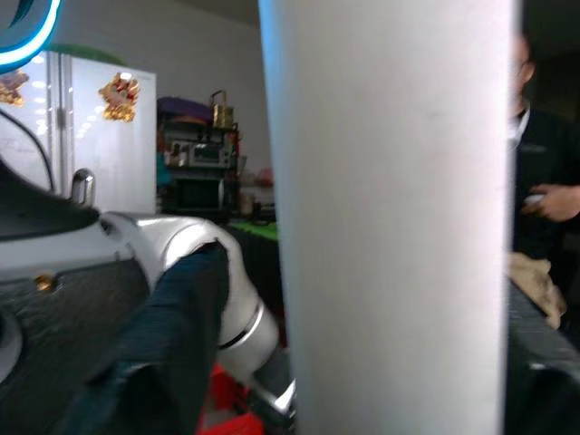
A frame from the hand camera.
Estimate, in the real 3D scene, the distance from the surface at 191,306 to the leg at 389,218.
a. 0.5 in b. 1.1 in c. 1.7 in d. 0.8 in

c.

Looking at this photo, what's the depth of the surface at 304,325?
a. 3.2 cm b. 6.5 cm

b.

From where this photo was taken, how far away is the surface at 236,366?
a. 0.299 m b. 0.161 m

a.

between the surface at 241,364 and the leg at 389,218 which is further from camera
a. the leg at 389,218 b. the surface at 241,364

b.

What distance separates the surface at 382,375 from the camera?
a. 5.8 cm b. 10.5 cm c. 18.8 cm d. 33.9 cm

a.

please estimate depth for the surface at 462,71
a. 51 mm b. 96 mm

a.

